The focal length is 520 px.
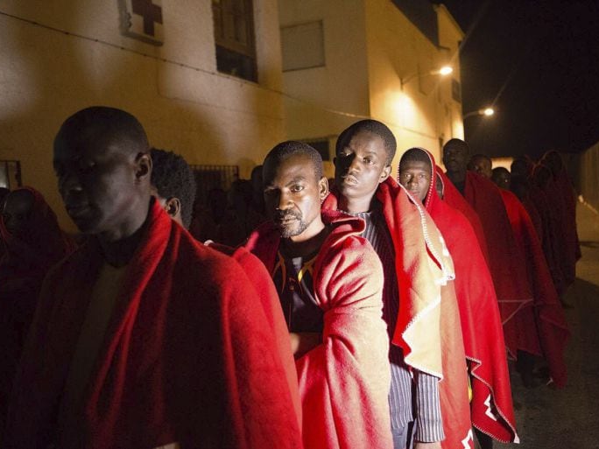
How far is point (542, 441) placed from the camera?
3905 millimetres

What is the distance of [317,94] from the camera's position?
16825mm

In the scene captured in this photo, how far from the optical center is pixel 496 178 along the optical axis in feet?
25.3

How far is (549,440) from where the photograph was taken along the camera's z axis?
3.91 meters

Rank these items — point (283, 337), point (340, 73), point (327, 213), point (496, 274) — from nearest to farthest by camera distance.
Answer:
point (283, 337)
point (327, 213)
point (496, 274)
point (340, 73)

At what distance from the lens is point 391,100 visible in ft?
60.5

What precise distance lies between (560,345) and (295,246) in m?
3.34

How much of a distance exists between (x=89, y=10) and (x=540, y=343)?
22.9 feet

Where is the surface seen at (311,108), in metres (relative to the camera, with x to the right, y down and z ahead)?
(0.38, -3.75, 16.81)

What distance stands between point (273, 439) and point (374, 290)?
0.74 metres

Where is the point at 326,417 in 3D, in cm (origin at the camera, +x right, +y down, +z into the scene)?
(10, 72, 194)

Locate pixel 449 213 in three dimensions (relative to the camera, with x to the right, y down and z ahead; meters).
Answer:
(0.91, -0.06, 3.17)

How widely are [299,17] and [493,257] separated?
14.5m

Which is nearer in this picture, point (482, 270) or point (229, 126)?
point (482, 270)

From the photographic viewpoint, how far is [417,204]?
2.65 m

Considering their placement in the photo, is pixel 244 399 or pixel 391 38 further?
pixel 391 38

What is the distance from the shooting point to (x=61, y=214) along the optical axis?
6691 mm

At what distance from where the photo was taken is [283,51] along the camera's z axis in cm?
1724

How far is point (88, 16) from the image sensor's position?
722 cm

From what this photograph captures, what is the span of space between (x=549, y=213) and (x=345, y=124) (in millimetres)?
9934

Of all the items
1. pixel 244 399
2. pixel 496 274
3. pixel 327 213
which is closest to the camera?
pixel 244 399

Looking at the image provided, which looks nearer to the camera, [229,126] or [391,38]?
[229,126]

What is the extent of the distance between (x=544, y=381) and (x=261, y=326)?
454cm
